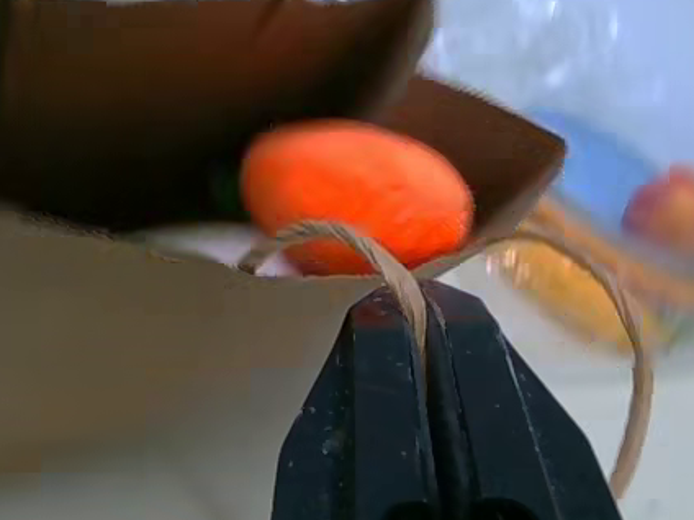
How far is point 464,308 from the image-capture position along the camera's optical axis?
8.3 cm

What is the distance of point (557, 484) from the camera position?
0.06 m

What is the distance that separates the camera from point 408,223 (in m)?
0.19

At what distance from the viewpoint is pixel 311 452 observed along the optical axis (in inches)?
2.56

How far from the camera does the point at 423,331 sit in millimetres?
80

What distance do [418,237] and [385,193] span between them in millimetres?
16

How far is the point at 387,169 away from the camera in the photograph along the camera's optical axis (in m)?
0.19

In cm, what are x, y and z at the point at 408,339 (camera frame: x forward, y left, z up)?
(7.6, -0.7, -0.9)

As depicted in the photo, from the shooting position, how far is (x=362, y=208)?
0.609ft

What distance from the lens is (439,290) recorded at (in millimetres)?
89

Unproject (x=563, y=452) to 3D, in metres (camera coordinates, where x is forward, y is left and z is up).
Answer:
(0.064, -0.021, -0.019)

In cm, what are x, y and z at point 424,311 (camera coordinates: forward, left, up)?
(8.3, -1.0, -0.7)

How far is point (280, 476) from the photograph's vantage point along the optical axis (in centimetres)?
6.3
